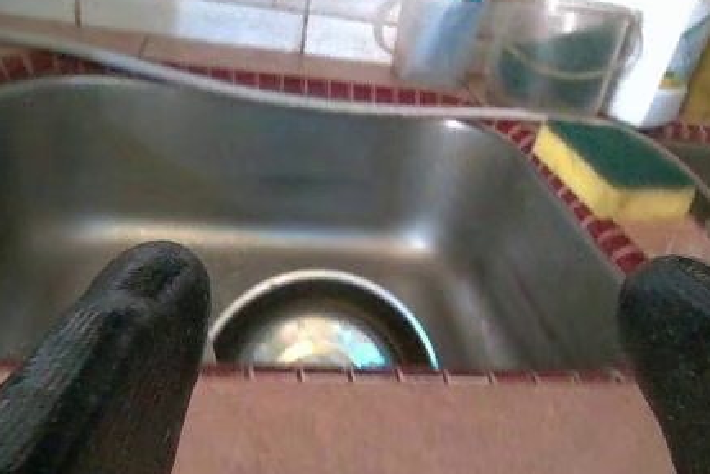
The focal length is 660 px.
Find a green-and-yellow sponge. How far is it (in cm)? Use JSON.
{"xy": [610, 164], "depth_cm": 43.3}
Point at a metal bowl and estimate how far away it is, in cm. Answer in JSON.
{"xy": [317, 323], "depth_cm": 42.1}
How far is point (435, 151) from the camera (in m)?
0.555
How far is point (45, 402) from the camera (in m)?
0.063
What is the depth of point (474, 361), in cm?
50.5
